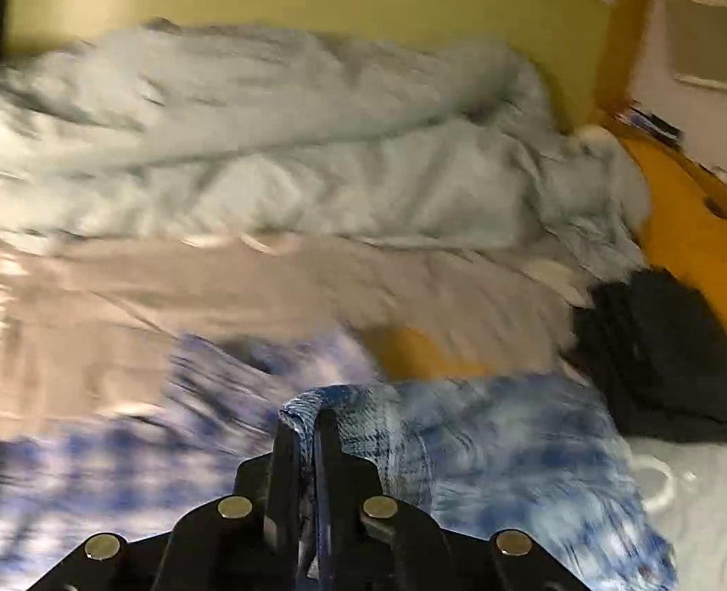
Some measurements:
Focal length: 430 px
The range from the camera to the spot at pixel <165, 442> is 0.309 meters.
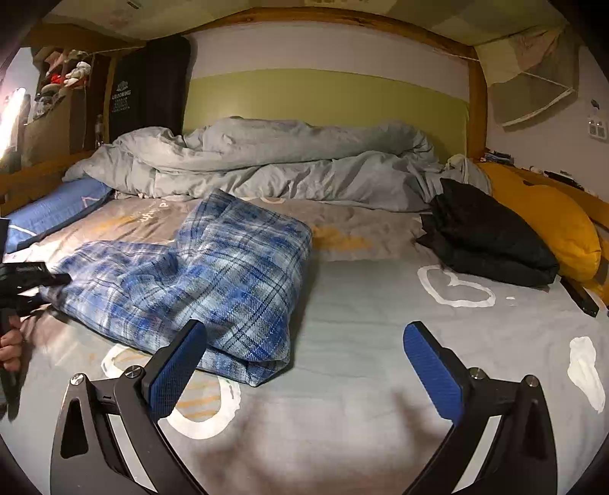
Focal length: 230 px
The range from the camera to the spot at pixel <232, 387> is 0.160 meters.
